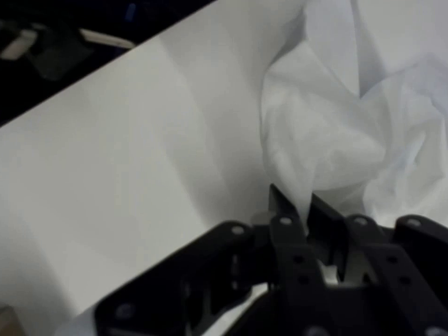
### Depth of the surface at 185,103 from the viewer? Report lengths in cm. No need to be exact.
19 cm

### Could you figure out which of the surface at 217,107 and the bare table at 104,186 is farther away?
The bare table at 104,186

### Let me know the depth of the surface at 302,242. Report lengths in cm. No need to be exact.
11 cm

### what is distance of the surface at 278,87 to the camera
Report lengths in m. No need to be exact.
0.16 m

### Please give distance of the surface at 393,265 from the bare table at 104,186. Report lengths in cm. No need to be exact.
18 cm

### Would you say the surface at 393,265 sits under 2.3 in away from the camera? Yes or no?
No

